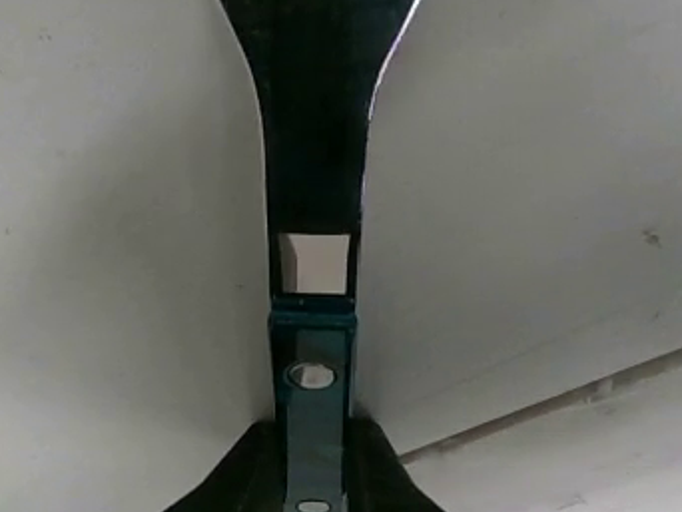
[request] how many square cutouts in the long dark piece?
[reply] One
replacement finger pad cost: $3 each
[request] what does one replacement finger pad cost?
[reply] A replacement finger pad costs $3.
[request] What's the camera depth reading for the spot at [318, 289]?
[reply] Roughly 4.4 in.
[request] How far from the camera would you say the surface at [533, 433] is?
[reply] Roughly 5.5 in.
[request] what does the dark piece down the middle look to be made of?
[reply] It looks like smooth, hard plastic or painted metal.
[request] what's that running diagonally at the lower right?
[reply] It's a narrow brownish seam or groove in the pale surface.
